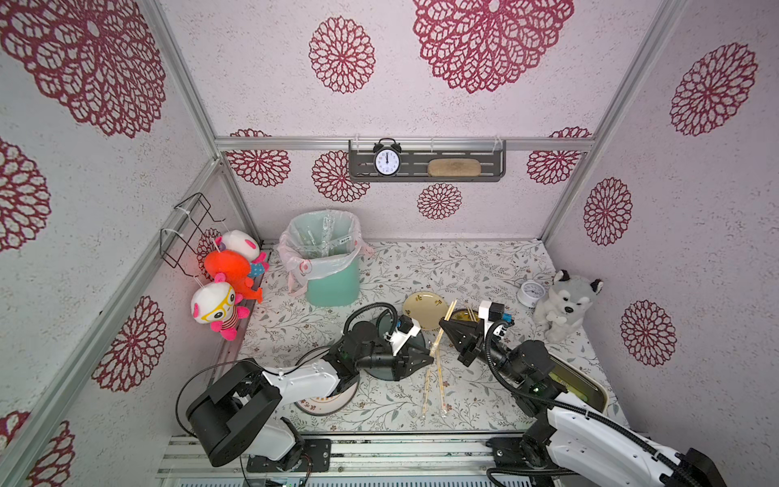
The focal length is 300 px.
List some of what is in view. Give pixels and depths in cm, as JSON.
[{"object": "small white alarm clock", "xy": [531, 291], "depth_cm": 103.4}, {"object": "wooden brush on shelf", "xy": [436, 167], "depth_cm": 92.5}, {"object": "green trash bin", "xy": [322, 246], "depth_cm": 92.3}, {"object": "white plush with yellow glasses", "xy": [216, 304], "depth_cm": 81.1}, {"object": "grey husky plush toy", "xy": [564, 309], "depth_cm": 85.5}, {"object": "red plush toy", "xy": [235, 267], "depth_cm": 92.4}]
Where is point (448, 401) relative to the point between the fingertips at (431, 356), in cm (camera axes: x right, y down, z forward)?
6.0, 15.1, 8.8
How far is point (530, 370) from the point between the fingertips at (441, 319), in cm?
20.5
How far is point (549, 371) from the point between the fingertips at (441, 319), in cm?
23.3
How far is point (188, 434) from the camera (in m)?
0.45
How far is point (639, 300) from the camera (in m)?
0.82
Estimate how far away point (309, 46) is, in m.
0.76
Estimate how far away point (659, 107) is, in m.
0.75
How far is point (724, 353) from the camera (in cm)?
61.3
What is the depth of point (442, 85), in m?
0.83
